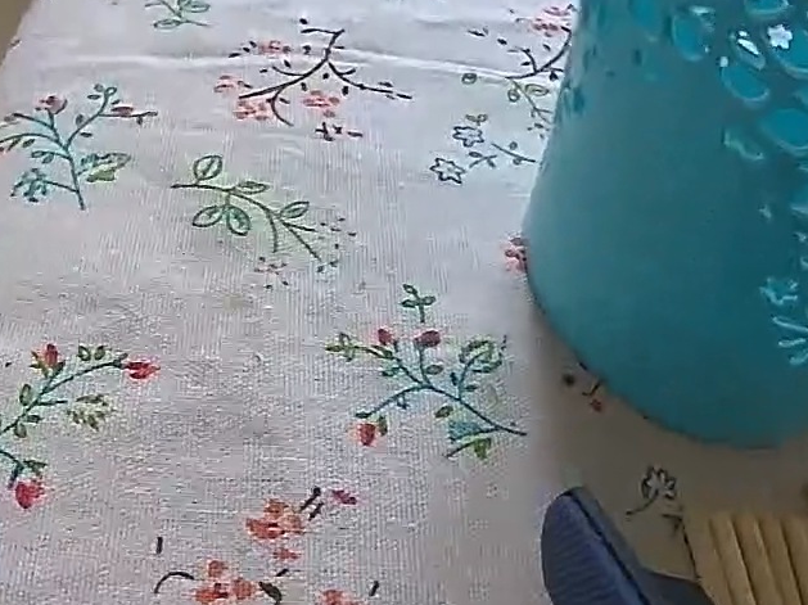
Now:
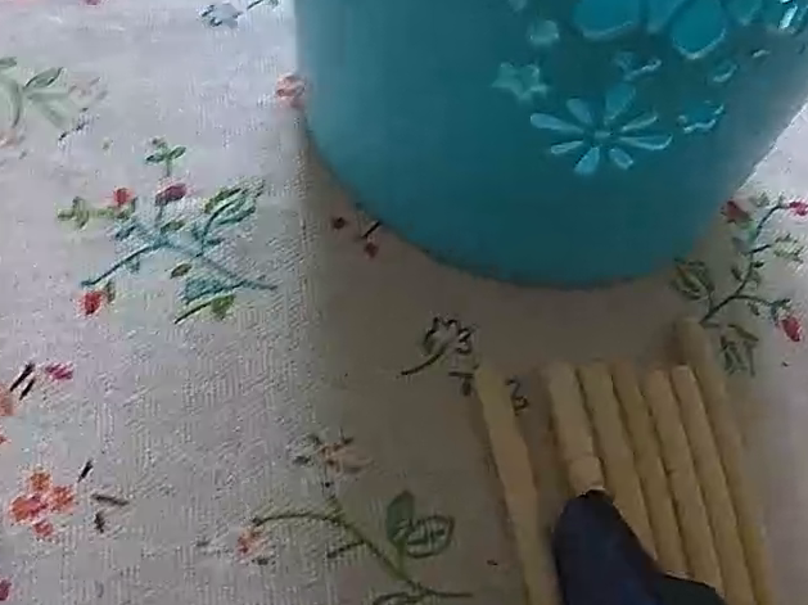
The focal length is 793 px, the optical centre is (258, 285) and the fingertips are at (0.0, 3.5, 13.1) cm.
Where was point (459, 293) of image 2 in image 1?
[663, 447]
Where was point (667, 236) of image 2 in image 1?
out of view
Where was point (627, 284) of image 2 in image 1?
[782, 446]
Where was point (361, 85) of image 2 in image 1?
[627, 271]
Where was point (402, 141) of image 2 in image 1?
[657, 323]
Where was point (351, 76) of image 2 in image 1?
[617, 261]
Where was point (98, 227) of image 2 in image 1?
[365, 364]
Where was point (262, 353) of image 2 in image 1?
[518, 491]
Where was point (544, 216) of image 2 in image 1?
[744, 391]
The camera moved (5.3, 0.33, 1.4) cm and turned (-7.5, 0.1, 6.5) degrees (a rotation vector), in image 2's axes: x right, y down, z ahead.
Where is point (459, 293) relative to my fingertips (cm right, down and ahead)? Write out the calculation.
Match in image 1: (663, 447)
Lens distortion: too large to triangulate
Depth by eye ~ 14.1 cm
Right of the camera = (x - centre x) * depth / focal length = (459 - 258) * 14.1 / 793 = 3.6 cm
Down from the camera = (y - centre y) * depth / focal length = (293 - 285) * 14.1 / 793 = 0.1 cm
Offset = (right, down, depth) - fingertips = (3.6, 0.1, 14.1) - (0.0, 3.5, 13.1) = (3.6, -3.4, 1.0) cm
Between the fingers? no
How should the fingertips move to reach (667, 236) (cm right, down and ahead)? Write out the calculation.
Match in image 1: out of view, so can't triangulate
Depth by eye ~ 12.9 cm
Right of the camera ~ 7.4 cm
Down from the camera ~ -0.9 cm
Offset = (right, down, depth) - fingertips = (7.4, -0.9, 12.9) - (0.0, 3.5, 13.1) = (7.4, -4.4, -0.2) cm
Between the fingers? no
